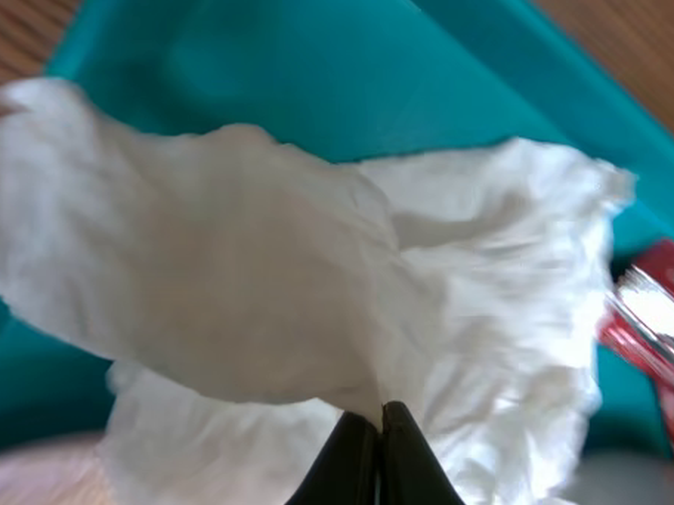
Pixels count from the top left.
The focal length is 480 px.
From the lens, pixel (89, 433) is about 0.14 m away.
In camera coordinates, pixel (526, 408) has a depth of 0.14 m.
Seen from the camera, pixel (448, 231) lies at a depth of 0.13 m.
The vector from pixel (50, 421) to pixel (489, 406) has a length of 0.12 m.
